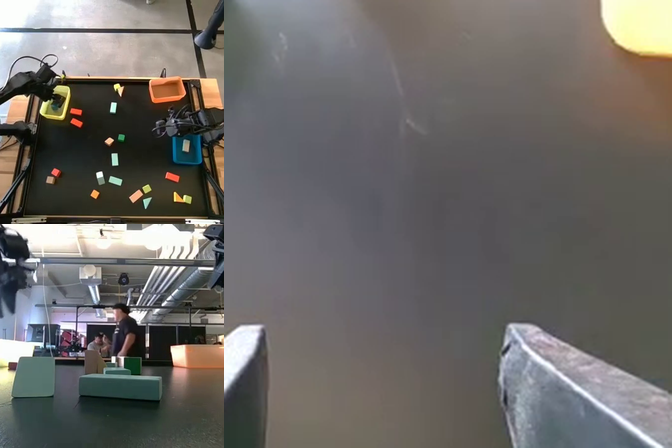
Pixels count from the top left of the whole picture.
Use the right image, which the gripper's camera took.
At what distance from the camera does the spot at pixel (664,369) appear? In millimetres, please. 272
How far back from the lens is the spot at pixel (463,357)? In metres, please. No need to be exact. 0.28
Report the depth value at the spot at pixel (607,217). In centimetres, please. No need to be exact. 29
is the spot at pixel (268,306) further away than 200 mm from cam Yes
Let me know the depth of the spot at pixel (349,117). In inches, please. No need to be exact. 13
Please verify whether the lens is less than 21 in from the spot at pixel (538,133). Yes
